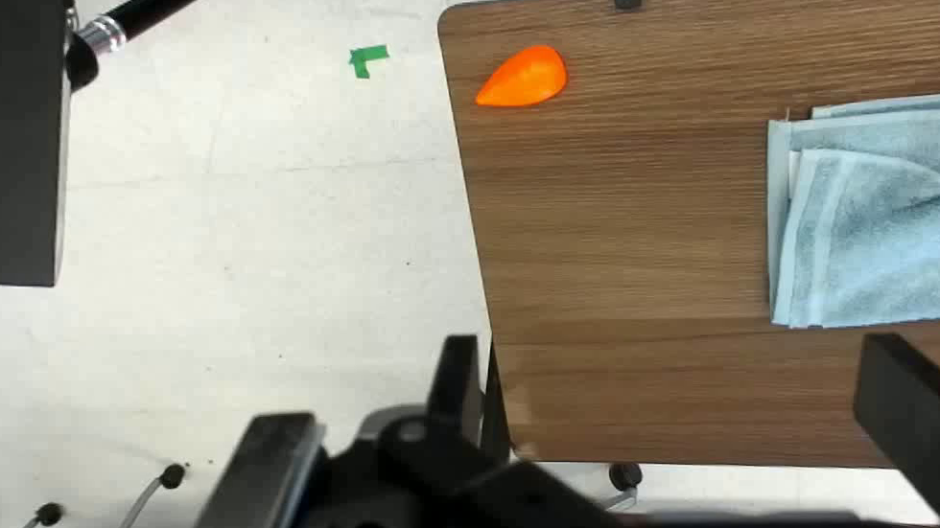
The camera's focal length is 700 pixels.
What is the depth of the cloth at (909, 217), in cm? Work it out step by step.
Real size ~ 18.2 cm
Opposite edges: (903, 99), (915, 319)
Apparent size = sqrt((915 - 903)**2 + (319 - 99)**2) = 220 px
Distance = focal length * real size / apparent size = 700 * 18.2 / 220 = 57.9 cm
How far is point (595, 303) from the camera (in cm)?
64.3
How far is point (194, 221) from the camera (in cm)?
157.8
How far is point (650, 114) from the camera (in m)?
0.553
